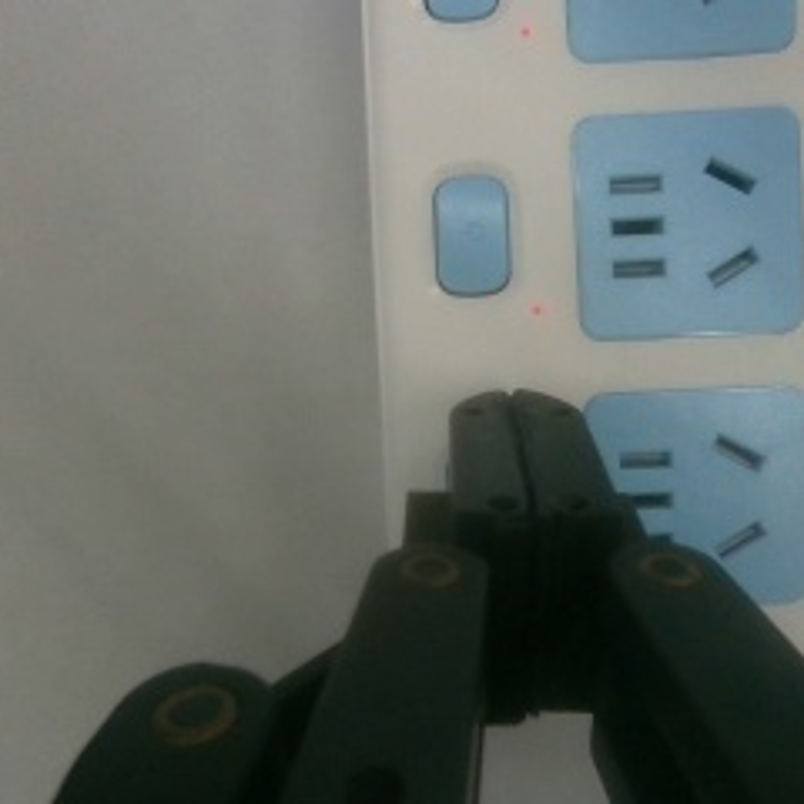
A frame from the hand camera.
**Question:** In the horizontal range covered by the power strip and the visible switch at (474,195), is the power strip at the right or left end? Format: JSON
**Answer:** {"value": "right"}

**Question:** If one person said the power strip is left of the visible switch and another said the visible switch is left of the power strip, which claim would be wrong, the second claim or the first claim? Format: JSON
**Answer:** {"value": "the first claim"}

